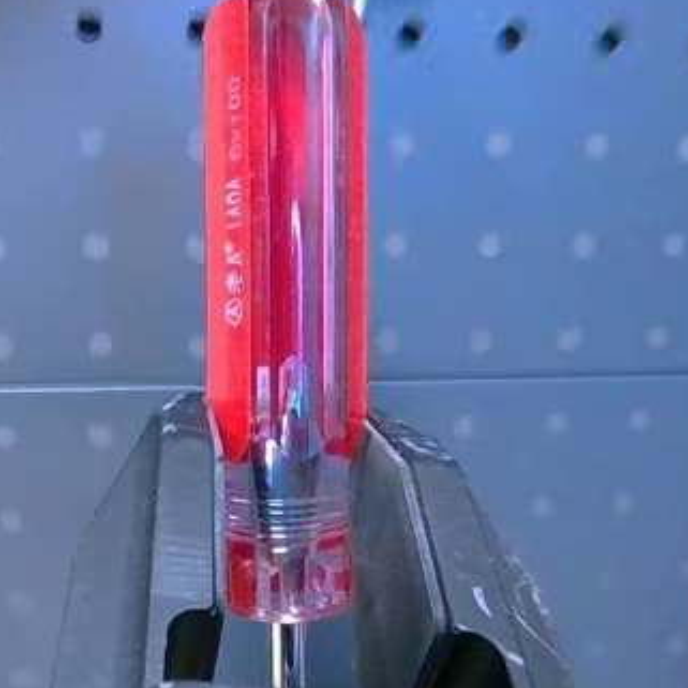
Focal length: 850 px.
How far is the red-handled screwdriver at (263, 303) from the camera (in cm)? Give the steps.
True size ≈ 2.4 cm
Edges: (206, 304), (366, 302)
Apparent size = √((366 − 206)² + (304 − 302)²) = 160 px
Distance = focal length × true size ÷ apparent size = 850 × 2.4 ÷ 160 = 12.8 cm
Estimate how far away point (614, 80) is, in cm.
20.1
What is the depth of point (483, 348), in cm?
21.9
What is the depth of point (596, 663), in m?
0.250
